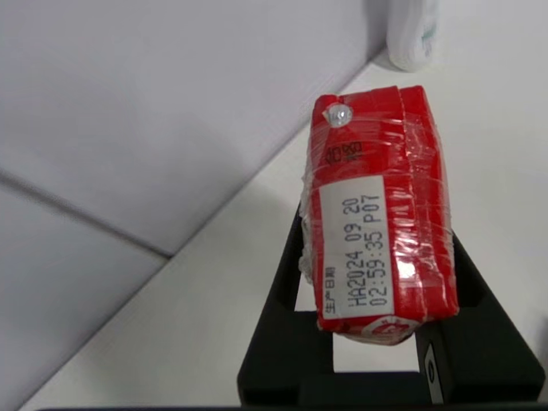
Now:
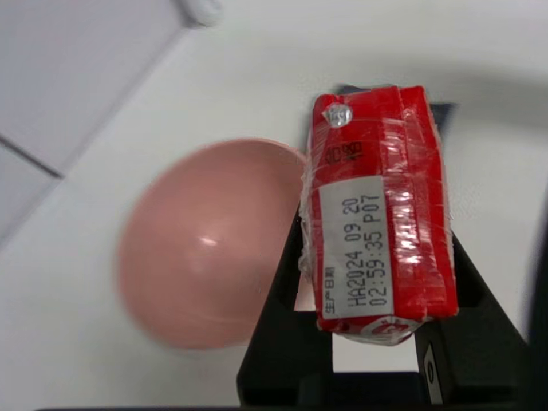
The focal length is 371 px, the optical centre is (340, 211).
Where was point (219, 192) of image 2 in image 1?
out of view
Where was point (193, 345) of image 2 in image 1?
out of view
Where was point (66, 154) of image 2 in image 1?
[191, 225]
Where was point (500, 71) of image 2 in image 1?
out of view
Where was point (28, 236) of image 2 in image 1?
[128, 327]
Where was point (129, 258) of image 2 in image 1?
out of view
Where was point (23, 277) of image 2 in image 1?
[115, 394]
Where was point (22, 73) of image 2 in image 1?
[173, 145]
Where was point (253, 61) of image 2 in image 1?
[466, 169]
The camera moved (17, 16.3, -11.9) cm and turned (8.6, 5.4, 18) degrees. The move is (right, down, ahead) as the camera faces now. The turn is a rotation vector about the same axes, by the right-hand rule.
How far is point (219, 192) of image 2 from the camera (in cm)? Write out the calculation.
In image 1: out of view, so can't triangulate
Depth ≈ 30.6 cm
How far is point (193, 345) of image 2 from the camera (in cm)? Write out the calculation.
In image 1: out of view, so can't triangulate
Depth ≈ 22.0 cm
